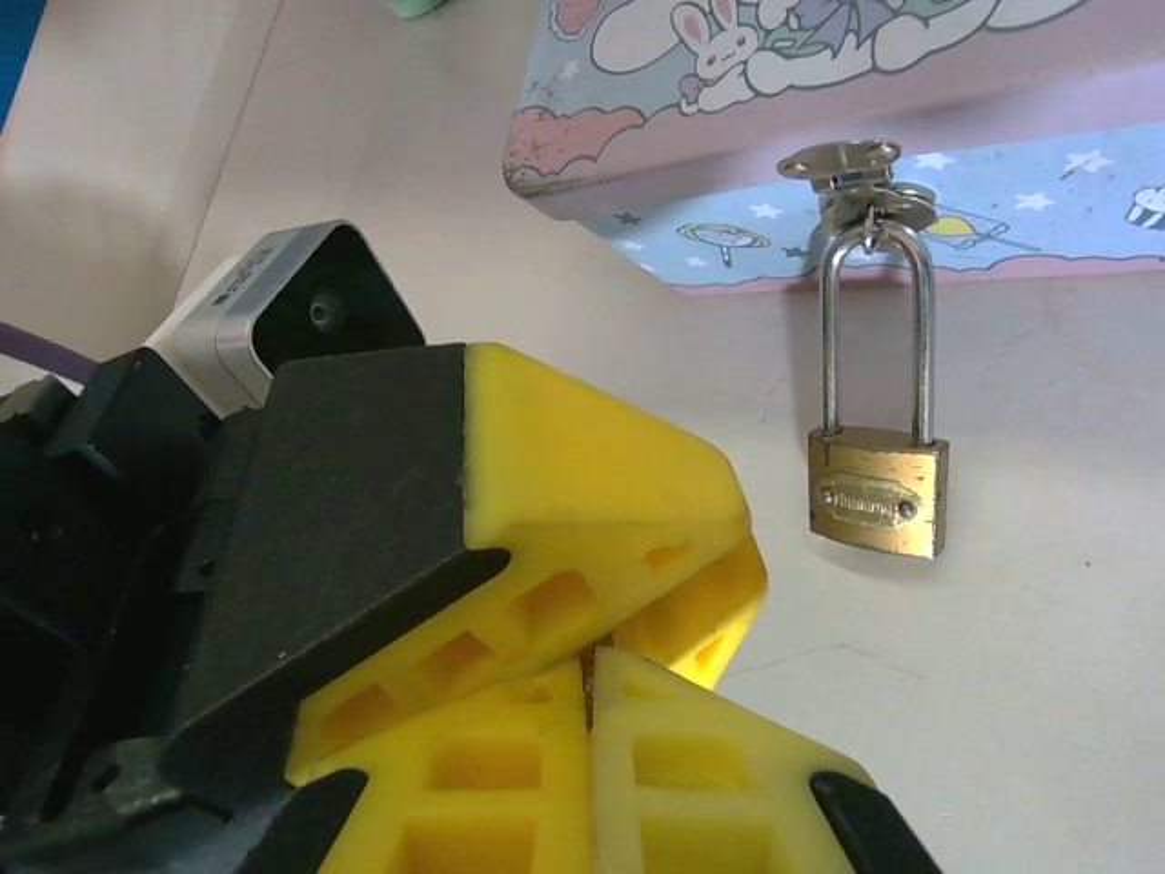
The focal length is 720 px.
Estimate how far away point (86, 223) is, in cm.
55.1
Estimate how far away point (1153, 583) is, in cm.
13.8
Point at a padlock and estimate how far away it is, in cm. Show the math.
Pixel: (876, 477)
Edge pixels: (878, 219), (878, 548)
Size in pixels = 548 - 219 = 329 px
True size ≈ 7.2 cm
Depth = focal length * true size / size in pixels = 720 * 7.2 / 329 = 15.8 cm
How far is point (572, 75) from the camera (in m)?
0.174
